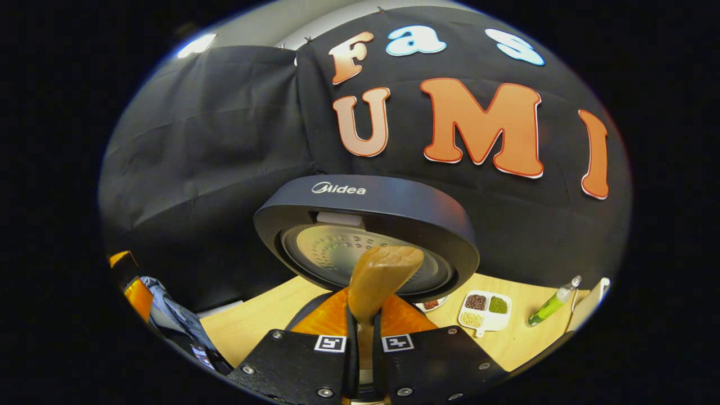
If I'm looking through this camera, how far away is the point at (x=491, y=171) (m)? 0.400 metres
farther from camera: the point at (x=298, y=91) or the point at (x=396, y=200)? the point at (x=298, y=91)
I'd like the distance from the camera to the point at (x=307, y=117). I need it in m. 0.724 metres
